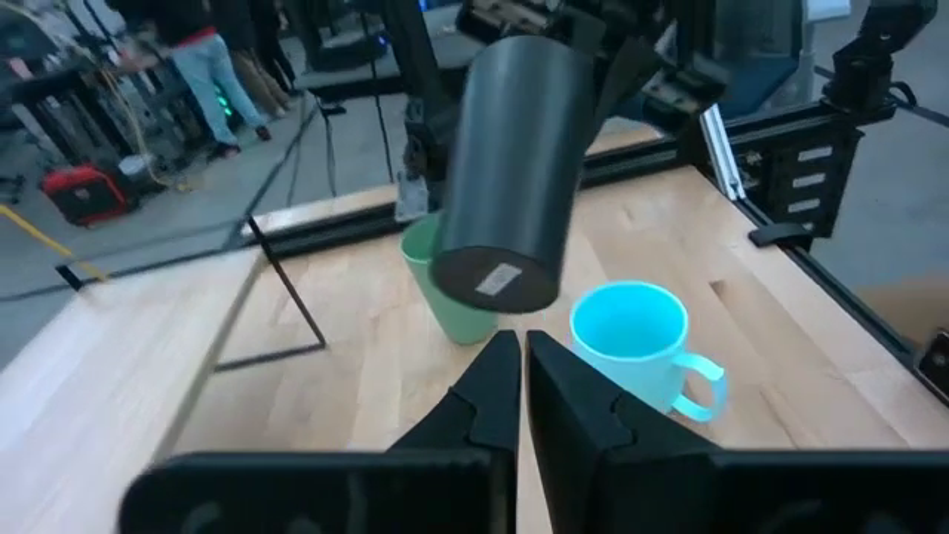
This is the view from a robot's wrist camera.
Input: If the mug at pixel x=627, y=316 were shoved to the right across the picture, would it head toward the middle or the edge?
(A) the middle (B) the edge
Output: B
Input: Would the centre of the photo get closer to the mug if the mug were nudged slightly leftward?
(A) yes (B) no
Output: A
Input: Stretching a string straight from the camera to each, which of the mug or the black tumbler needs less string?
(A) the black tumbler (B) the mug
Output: A
